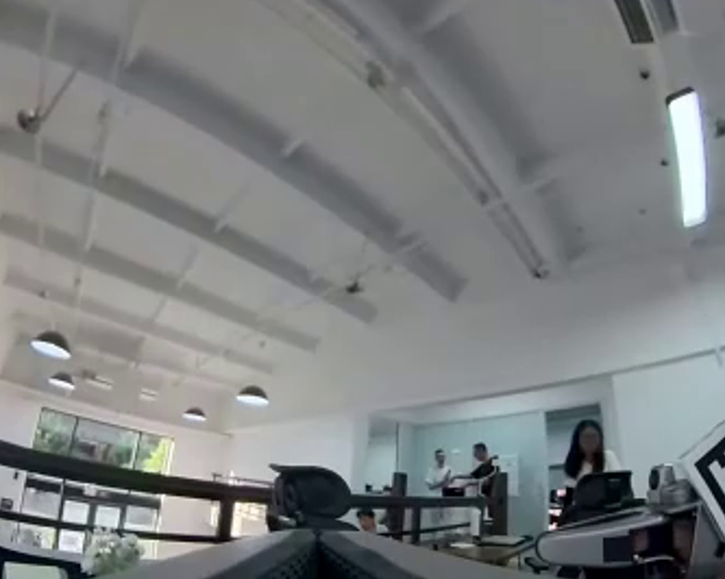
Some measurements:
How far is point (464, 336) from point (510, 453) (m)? 2.26
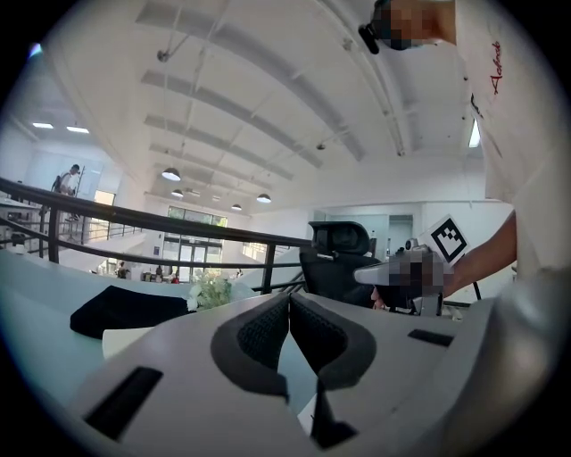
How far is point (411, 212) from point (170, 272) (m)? 10.35
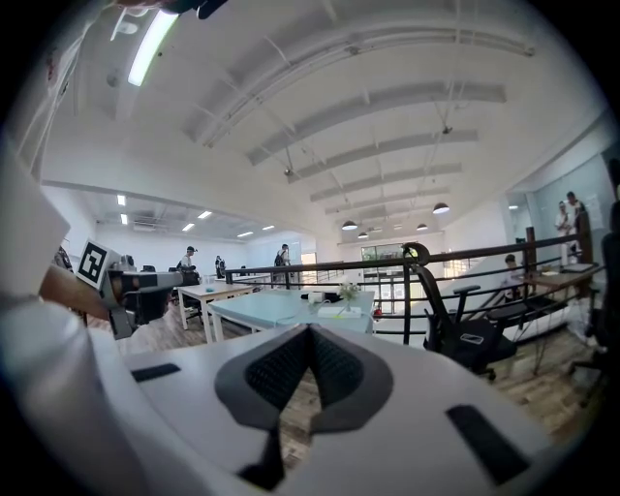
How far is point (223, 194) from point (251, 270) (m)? 1.75
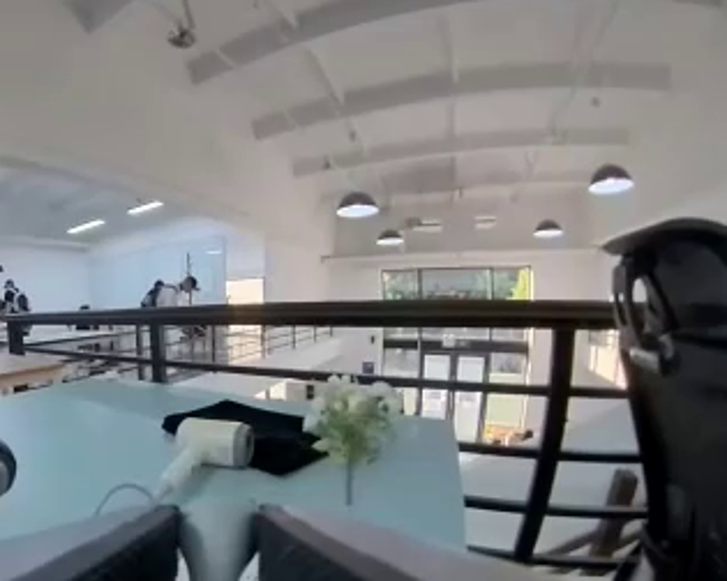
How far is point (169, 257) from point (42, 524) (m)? 5.73
